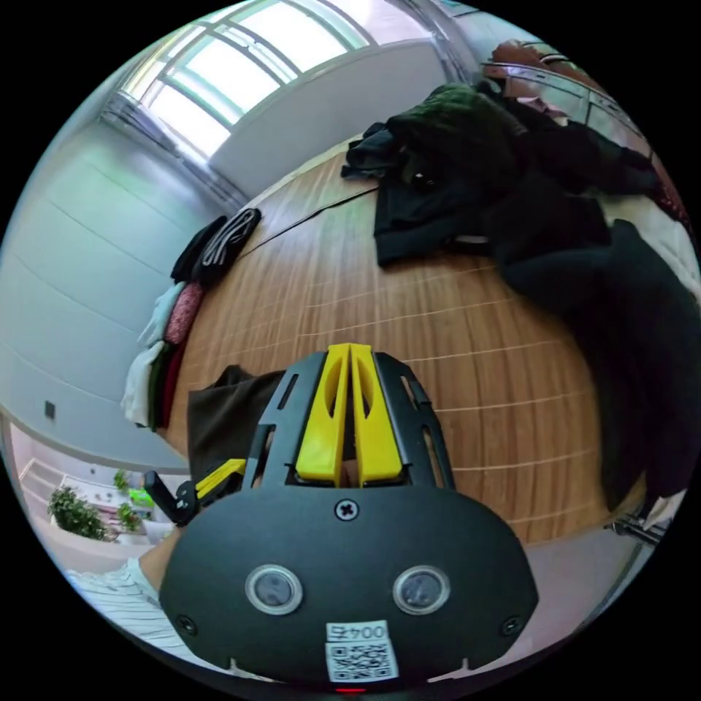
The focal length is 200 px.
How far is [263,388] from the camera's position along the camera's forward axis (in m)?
0.380

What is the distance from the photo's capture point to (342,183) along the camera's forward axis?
2.057ft

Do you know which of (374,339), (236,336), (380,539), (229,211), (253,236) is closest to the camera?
(380,539)

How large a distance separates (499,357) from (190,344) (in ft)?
3.919

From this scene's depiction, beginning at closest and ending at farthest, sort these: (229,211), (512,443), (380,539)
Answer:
(380,539)
(512,443)
(229,211)

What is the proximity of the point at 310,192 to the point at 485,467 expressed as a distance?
3.598 ft

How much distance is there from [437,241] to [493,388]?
0.268m

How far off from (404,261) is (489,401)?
0.293 m

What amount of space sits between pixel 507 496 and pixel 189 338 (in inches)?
51.97

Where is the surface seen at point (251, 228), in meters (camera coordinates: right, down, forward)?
(-0.545, -0.695, 0.891)

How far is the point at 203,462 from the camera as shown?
1.493 ft

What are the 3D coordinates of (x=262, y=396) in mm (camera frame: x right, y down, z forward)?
(-181, 78, 381)

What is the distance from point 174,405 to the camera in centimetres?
77.1

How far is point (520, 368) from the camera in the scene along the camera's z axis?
22.0cm

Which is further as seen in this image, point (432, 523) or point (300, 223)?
point (300, 223)

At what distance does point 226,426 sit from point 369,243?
54.6 centimetres

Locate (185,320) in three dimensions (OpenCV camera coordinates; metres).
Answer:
(-0.907, -0.199, 0.881)

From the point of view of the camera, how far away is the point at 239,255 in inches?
34.09

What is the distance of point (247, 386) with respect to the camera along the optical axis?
38.8 centimetres

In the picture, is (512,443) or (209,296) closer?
(512,443)

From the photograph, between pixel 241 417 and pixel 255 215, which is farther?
pixel 255 215

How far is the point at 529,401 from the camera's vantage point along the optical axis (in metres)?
0.202

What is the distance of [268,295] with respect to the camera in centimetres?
56.9
